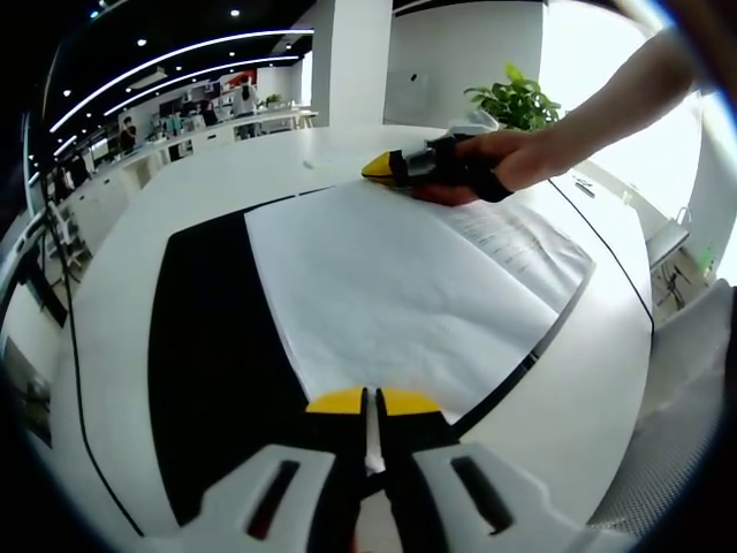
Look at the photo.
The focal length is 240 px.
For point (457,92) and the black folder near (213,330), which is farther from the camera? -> Point (457,92).
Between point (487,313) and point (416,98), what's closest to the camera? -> Point (487,313).
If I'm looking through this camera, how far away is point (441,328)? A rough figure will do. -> 15 centimeters.
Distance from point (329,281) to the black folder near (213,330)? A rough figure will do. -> 9 centimeters.
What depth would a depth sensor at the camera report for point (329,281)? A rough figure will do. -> 18 centimeters.
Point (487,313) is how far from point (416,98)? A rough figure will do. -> 338 centimeters.
